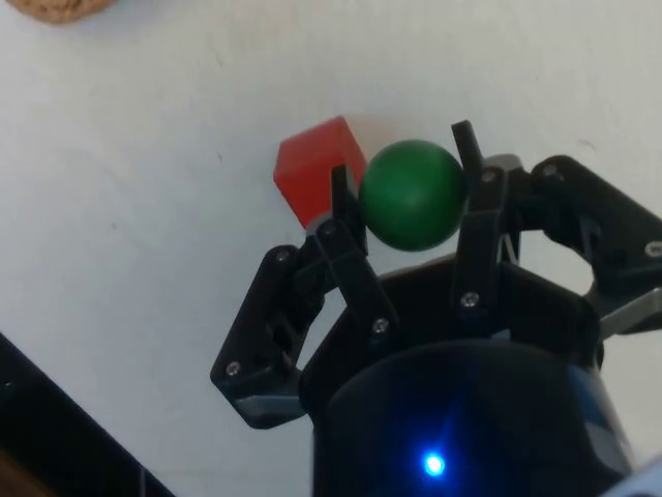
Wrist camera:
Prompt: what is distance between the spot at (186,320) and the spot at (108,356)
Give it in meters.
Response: Around 0.098 m.

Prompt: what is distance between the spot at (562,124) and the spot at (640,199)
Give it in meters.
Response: Around 0.090 m.

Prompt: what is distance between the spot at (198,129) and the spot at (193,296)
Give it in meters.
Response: Around 0.163 m.

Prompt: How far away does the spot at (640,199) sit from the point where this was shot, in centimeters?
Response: Its depth is about 46.2 cm.

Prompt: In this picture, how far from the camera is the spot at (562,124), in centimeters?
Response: 42.8 cm or so.

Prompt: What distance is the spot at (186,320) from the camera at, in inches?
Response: Somewhere near 22.3 in.

